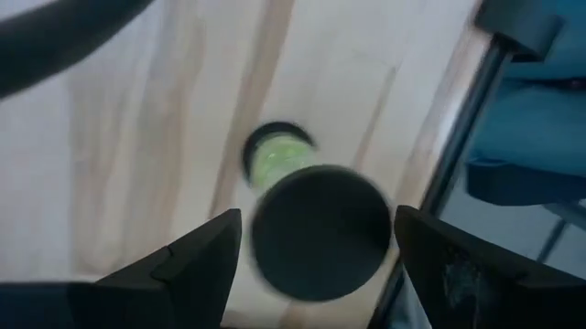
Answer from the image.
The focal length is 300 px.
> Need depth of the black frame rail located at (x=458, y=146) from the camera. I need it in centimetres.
roughly 20.5 centimetres
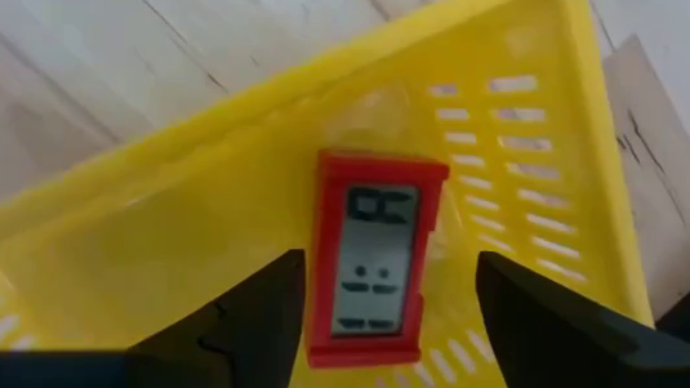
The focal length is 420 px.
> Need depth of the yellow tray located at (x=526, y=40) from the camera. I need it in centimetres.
roughly 7.6 centimetres
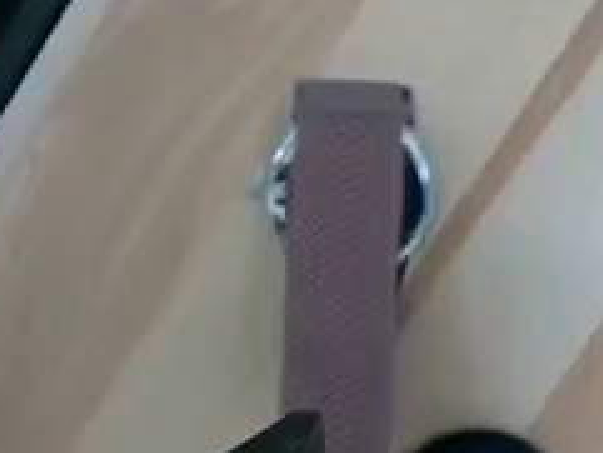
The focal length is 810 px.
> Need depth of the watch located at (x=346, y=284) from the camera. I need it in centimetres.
roughly 17.0 centimetres
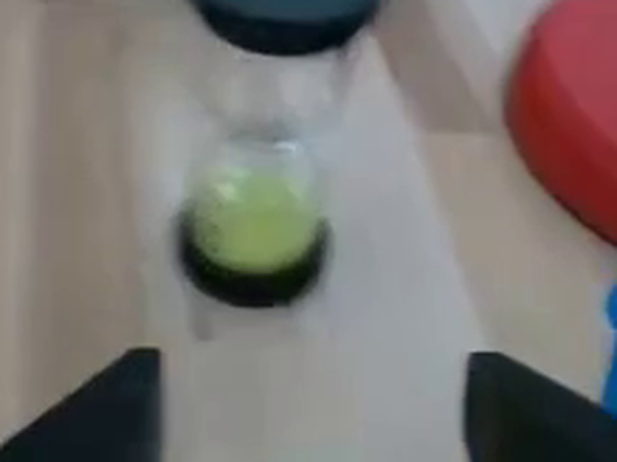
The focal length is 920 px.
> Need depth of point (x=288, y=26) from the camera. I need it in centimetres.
roughly 19.2 centimetres
